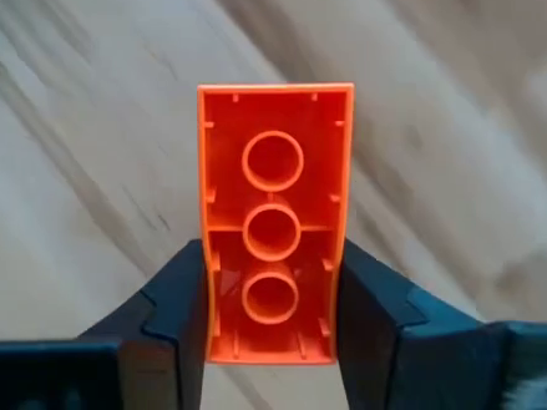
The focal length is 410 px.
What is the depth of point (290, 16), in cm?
14.9
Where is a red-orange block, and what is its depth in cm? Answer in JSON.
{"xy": [273, 127], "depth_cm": 8.9}
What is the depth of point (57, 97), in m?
0.174
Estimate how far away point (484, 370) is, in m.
0.045
